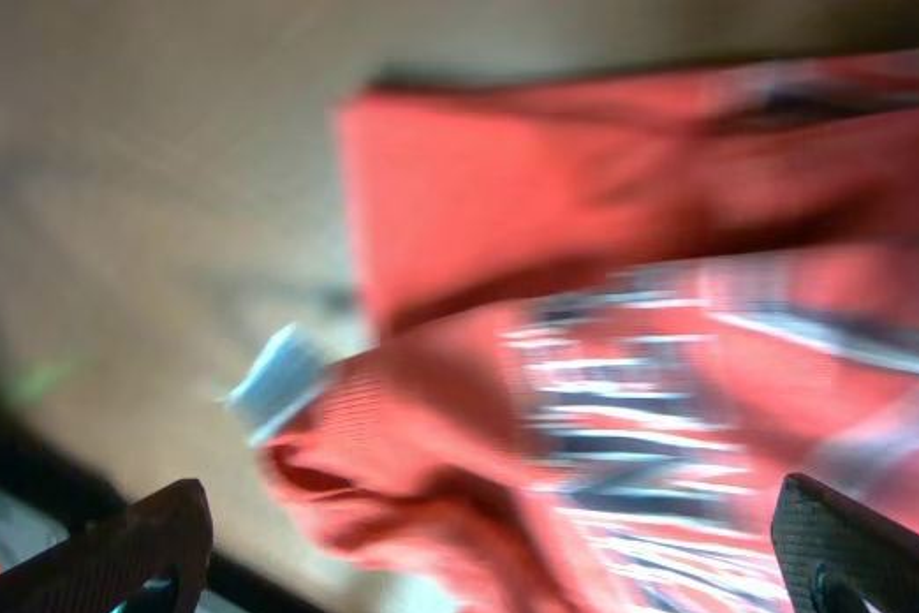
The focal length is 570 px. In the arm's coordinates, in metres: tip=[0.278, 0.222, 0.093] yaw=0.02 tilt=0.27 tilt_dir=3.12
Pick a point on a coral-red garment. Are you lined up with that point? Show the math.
Coral-red garment: pixel (796, 210)
Spot straight below the gripper: (551, 354)
Error right in the picture ≈ 0.055 m
Error up in the picture ≈ 0.038 m
Picture right, in the arm's axes = (cos(yaw), sin(yaw)) = (cos(0.02), sin(0.02)) = (1.000, 0.020)
Picture up, in the arm's axes = (-sin(yaw), cos(yaw)) = (-0.020, 1.000)
Move = error right · picture right + error up · picture up = 0.055 · (1.000, 0.020) + 0.038 · (-0.020, 1.000) = (0.054, 0.039) m
Goal = tip + move = (0.278, 0.222) + (0.054, 0.039) = (0.332, 0.261) m
Distance to move = √(0.054² + 0.039²) = 0.067 m
Lined up (within 0.02 m)? 0.067 ≥ 0.02, so no
